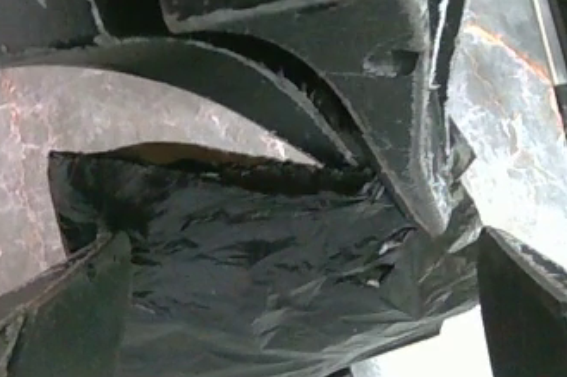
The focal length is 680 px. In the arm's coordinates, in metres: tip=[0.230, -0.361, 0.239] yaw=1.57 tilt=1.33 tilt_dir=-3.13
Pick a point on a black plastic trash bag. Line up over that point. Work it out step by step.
Black plastic trash bag: pixel (280, 274)
Going straight down, the gripper lands at: (302, 249)
Offset right in the image ≈ -0.005 m
Offset up in the image ≈ -0.003 m
Image right, in the arm's axes = (cos(yaw), sin(yaw)) = (cos(1.57), sin(1.57)) = (0.001, 1.000)
Image up, in the arm's axes = (-sin(yaw), cos(yaw)) = (-1.000, 0.001)
Move = offset right * image right + offset up * image up = -0.005 * (0.001, 1.000) + (-0.003) * (-1.000, 0.001) = (0.003, -0.005) m
Target = tip + move = (0.230, -0.361) + (0.003, -0.005) = (0.233, -0.366) m
Length of the move = sqrt(0.003^2 + (-0.005)^2) = 0.006 m
Lined up before moving (within 0.02 m)? 0.006 < 0.02, so yes
